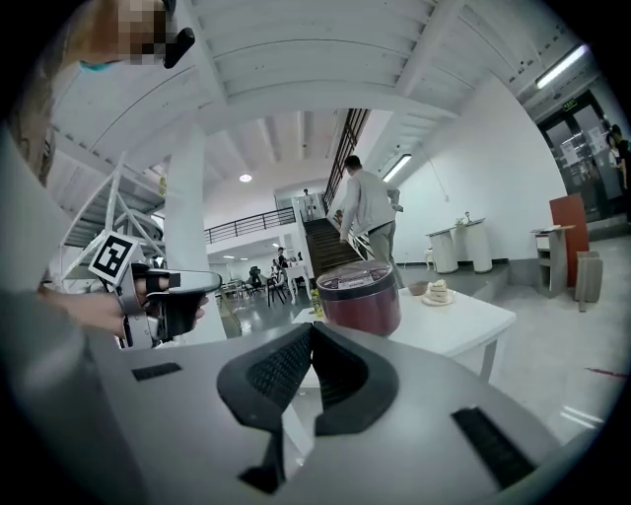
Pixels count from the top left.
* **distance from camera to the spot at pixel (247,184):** 23 ft
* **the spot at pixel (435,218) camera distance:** 9 ft
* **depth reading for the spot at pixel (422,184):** 9 ft
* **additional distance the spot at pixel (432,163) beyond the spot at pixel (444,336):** 6 ft
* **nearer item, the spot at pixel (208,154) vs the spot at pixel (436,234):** the spot at pixel (436,234)
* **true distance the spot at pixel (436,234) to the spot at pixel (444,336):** 9 ft
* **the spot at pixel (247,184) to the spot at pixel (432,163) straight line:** 25 ft
